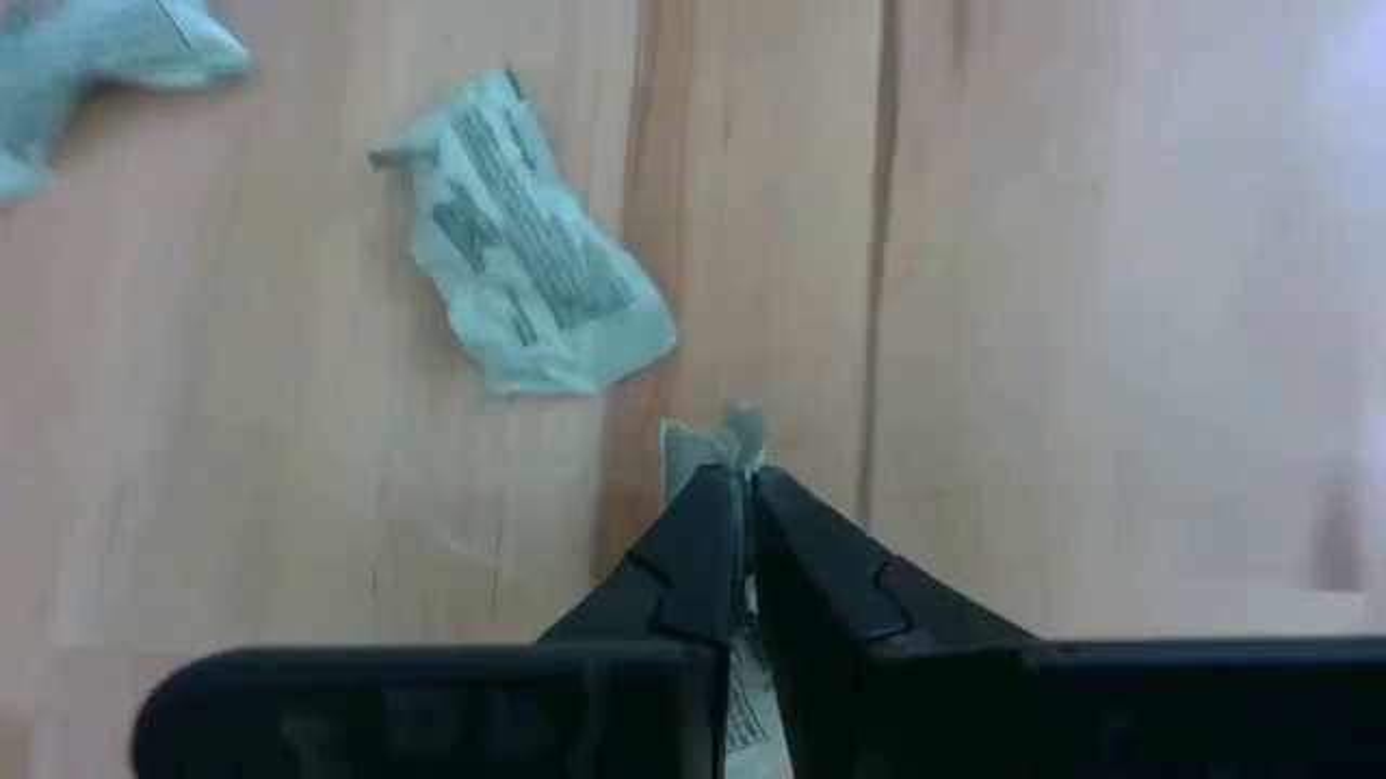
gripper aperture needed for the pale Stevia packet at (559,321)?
Width-wise, the pale Stevia packet at (559,321) comes in at 25 mm.

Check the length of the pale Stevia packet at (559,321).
The maximum extent of the pale Stevia packet at (559,321) is roughly 53 mm.

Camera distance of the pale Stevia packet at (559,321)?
The distance between the lens and the pale Stevia packet at (559,321) is 107 mm.

